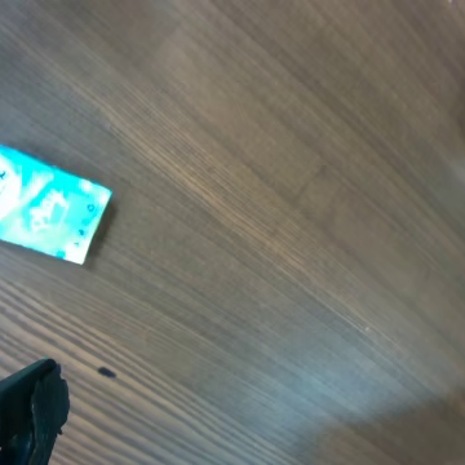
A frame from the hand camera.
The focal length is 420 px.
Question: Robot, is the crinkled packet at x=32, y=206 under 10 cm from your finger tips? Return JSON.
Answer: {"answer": false}

